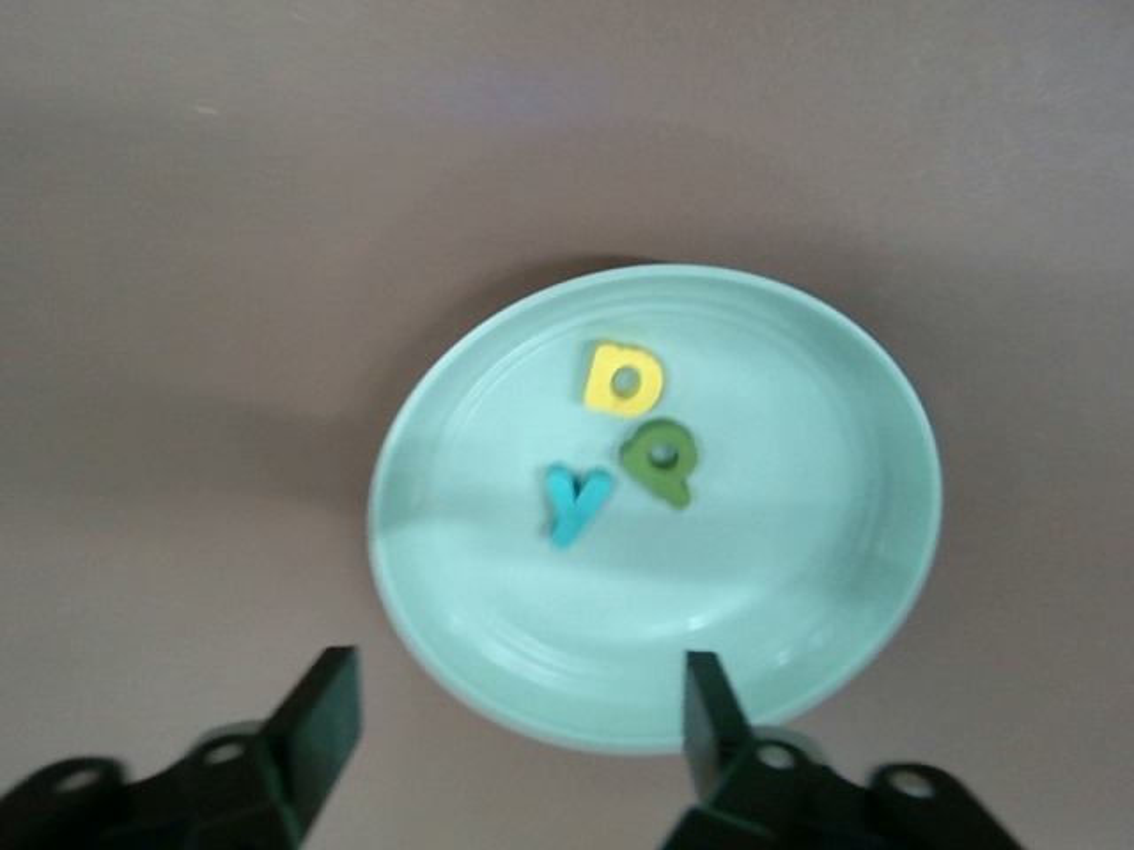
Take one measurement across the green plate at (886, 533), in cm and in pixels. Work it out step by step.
Real size ≈ 19.8 cm
Opposite edges: (377, 582), (931, 432)
Size in the image = √((931 − 377)² + (582 − 432)²) = 574 px
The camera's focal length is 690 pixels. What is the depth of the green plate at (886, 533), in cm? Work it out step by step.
Depth = focal length × real size ÷ size in the image = 690 × 19.8 ÷ 574 = 23.8 cm
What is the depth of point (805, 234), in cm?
22.4
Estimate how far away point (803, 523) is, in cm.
26.4
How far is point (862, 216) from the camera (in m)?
0.222
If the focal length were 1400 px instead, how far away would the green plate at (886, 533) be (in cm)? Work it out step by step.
Depth = focal length × real size ÷ size in the image = 1400 × 19.8 ÷ 574 = 48.3 cm
